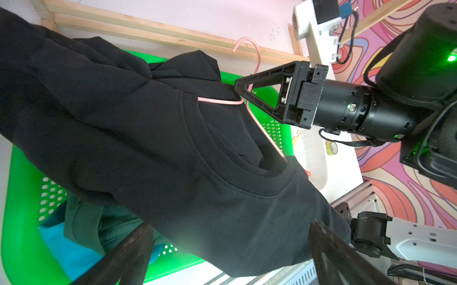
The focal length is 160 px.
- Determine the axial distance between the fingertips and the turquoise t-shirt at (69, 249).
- 3.3 centimeters
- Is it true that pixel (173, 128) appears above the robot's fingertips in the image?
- yes
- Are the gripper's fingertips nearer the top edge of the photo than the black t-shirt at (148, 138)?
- no
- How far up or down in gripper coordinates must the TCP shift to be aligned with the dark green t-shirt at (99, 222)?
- down 4.0 centimeters
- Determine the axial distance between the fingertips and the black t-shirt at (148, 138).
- 7.6 centimeters
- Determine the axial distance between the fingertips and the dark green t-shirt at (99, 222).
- 3.5 centimeters
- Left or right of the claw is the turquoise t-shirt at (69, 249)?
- left
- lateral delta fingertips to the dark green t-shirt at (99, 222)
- left 11.9 centimeters
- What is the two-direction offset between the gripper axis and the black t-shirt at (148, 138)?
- left 7.8 centimeters, up 2.1 centimeters
